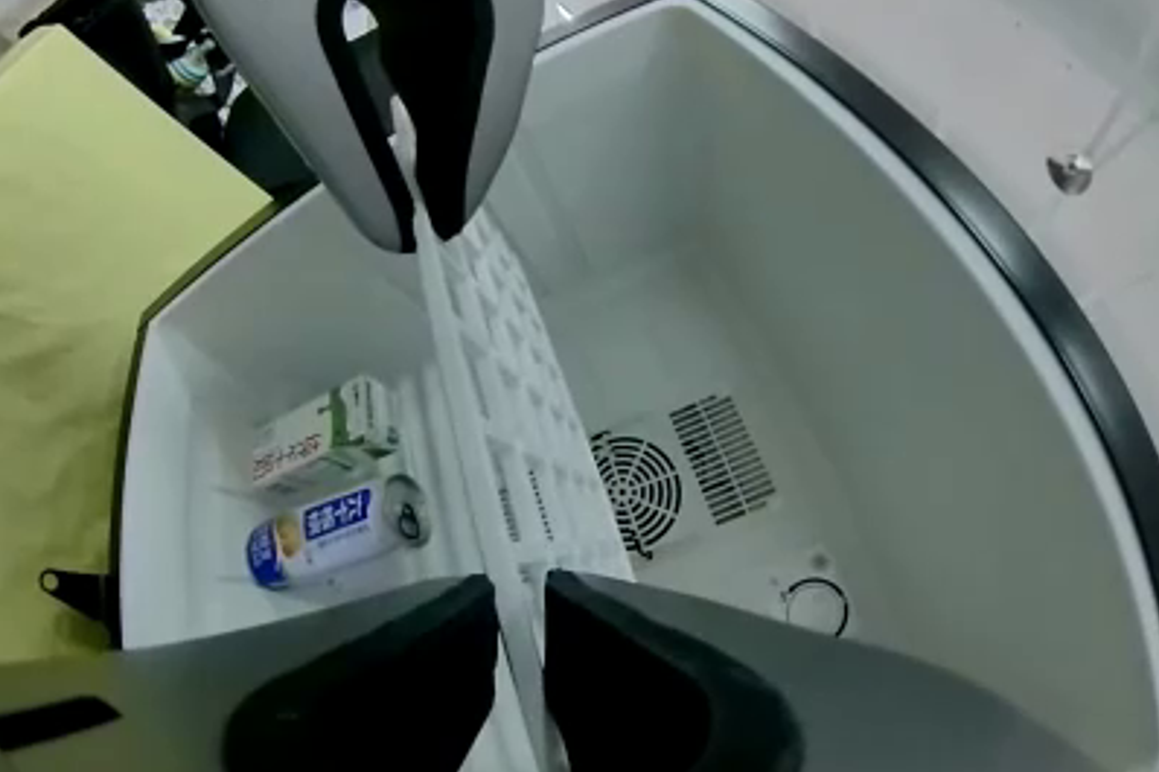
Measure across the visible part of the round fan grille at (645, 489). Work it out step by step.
True span ≈ 7.8 cm
Endpoints: (626, 434), (662, 538)
Span in pixels = √((662 − 626)² + (538 − 434)²) = 110 px
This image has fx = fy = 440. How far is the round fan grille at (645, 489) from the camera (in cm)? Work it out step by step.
Depth = focal length × true span ÷ span in pixels = 440 × 7.8 ÷ 110 = 31.2 cm
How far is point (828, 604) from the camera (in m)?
0.23
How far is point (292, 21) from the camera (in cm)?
8.4
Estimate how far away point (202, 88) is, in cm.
68.8
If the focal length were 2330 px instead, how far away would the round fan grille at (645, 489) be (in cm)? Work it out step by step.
Depth = focal length × true span ÷ span in pixels = 2330 × 7.8 ÷ 110 = 165.2 cm
